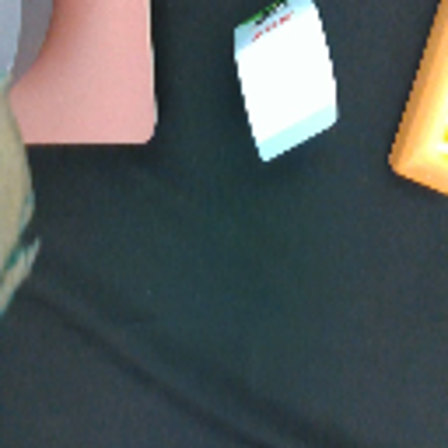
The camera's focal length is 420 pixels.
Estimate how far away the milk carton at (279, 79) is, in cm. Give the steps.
Physical size: about 5.1 cm
Opposite edges: (241, 88), (330, 68)
Size in pixels = sqrt((330 - 241)^2 + (88 - 68)^2) = 91 px
Distance from the camera = focal length * physical size / size in pixels = 420 * 5.1 / 91 = 23.5 cm
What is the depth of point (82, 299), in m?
0.350
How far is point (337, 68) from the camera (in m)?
0.300
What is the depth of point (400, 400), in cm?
39.0
